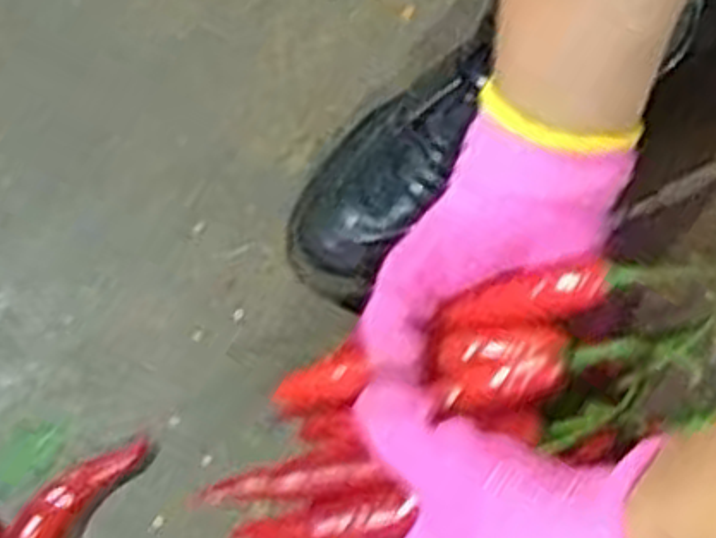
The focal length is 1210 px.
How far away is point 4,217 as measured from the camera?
64.5cm

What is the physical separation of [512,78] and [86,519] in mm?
292

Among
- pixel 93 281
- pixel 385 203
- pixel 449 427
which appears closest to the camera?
pixel 449 427

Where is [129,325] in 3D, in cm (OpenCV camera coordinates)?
(-11.0, 2.7, 61.6)

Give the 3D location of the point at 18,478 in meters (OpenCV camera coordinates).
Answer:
(-0.157, 0.098, 0.599)

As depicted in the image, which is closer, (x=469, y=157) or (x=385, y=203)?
(x=469, y=157)

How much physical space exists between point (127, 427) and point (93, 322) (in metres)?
0.056

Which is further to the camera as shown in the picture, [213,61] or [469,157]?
[213,61]

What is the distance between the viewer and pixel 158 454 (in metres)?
0.595

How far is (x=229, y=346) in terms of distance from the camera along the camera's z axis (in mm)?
605

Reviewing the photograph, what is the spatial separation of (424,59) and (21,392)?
0.846 ft

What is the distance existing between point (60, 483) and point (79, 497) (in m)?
0.012

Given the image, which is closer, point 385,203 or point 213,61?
point 385,203

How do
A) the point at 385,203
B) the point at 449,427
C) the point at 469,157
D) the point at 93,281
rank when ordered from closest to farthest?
the point at 449,427
the point at 469,157
the point at 385,203
the point at 93,281

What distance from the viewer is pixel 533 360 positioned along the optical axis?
45.6 centimetres

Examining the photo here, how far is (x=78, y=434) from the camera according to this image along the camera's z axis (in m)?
0.604

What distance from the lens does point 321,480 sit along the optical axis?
469 millimetres

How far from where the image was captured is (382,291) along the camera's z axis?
48.5 centimetres

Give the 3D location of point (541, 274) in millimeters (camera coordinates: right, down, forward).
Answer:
(74, 2, 482)

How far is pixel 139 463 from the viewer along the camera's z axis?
1.952ft

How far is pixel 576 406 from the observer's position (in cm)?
46.1

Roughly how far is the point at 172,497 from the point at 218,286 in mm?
103

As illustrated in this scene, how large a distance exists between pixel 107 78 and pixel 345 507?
11.89 inches
